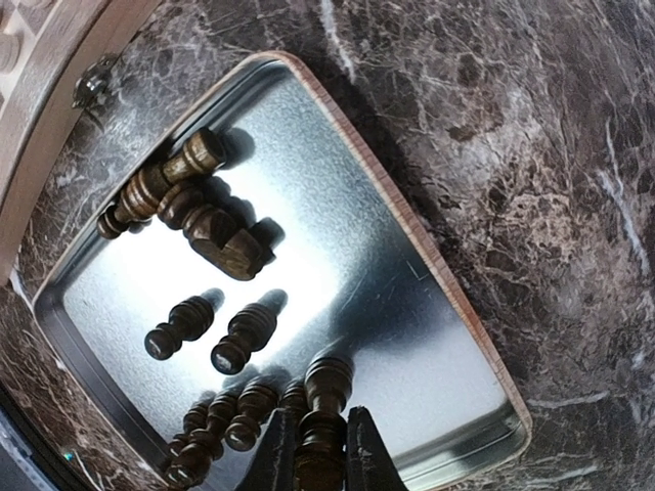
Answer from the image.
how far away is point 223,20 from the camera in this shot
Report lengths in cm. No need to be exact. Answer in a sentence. The depth of point 223,20 is 10 centimetres.
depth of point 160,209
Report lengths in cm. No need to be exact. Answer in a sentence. Point 160,209 has a depth from the camera of 10 centimetres.
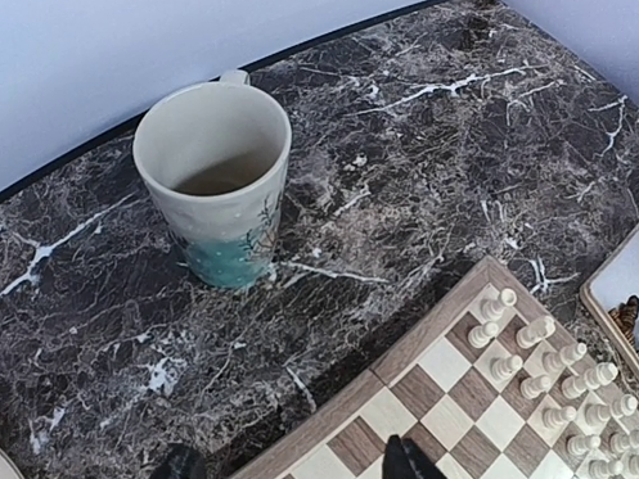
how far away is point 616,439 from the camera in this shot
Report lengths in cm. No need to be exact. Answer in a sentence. The depth of point 616,439 is 27 centimetres.
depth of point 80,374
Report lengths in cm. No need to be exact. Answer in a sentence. Point 80,374 has a depth from the camera of 30 centimetres.
